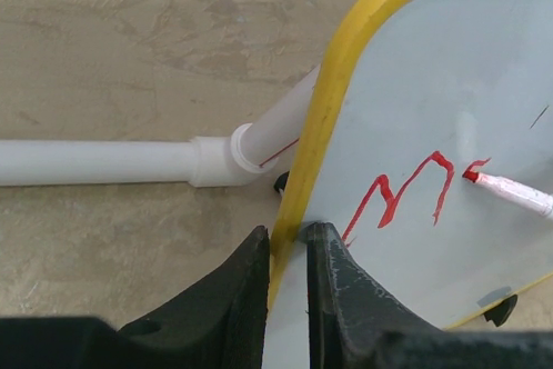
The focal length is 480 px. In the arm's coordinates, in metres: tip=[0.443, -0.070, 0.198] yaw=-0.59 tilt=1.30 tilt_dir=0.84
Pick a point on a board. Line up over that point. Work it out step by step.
Board: at (509, 60)
Going straight down, the gripper lands at: (296, 231)
Error right in the image ≈ 0.042 m
Error up in the image ≈ 0.044 m
Image right, in the arm's axes = (cos(yaw), sin(yaw)) = (cos(-0.59), sin(-0.59)) = (0.831, -0.556)
Image up, in the arm's axes = (-sin(yaw), cos(yaw)) = (0.556, 0.831)
Move = error right * image right + error up * image up = 0.042 * (0.831, -0.556) + 0.044 * (0.556, 0.831) = (0.059, 0.013) m
Goal = tip + move = (0.443, -0.070) + (0.059, 0.013) = (0.502, -0.057) m
Distance to move = sqrt(0.059^2 + 0.013^2) = 0.060 m
Lined up already (within 0.02 m)? 0.060 >= 0.02, so no
